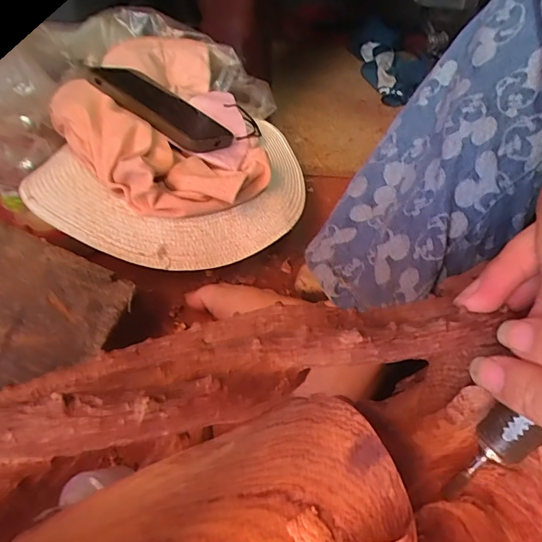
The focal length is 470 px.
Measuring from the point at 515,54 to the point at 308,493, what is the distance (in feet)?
1.16

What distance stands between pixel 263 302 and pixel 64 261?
17.5 cm

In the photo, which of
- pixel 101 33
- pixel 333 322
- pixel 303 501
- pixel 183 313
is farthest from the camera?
pixel 101 33

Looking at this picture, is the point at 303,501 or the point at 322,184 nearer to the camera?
the point at 303,501

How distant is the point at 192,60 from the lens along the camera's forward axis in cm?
57.5

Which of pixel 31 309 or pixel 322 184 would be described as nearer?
pixel 31 309

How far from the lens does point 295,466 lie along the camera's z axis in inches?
5.63

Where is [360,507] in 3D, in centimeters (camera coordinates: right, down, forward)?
(2.5, 6.5, 12.7)

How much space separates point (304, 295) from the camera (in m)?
0.49

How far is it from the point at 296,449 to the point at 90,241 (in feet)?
1.04

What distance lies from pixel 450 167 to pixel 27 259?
351 mm

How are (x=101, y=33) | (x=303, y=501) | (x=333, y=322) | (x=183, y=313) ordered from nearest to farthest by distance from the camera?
(x=303, y=501) → (x=333, y=322) → (x=183, y=313) → (x=101, y=33)

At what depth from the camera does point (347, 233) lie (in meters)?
0.40

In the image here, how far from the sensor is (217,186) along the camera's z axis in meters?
0.44

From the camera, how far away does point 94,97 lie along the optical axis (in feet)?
1.52

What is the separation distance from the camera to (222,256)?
1.461 ft

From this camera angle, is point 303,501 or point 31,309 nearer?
point 303,501

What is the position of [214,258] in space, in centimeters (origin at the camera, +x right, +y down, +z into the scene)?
(-5.4, -1.2, 44.2)

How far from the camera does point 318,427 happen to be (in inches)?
5.99

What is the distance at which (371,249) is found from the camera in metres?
0.38

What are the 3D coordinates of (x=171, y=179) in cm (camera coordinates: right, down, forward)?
(-9.4, -8.7, 44.1)

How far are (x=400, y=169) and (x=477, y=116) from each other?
0.07 m

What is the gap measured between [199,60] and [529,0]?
363 millimetres
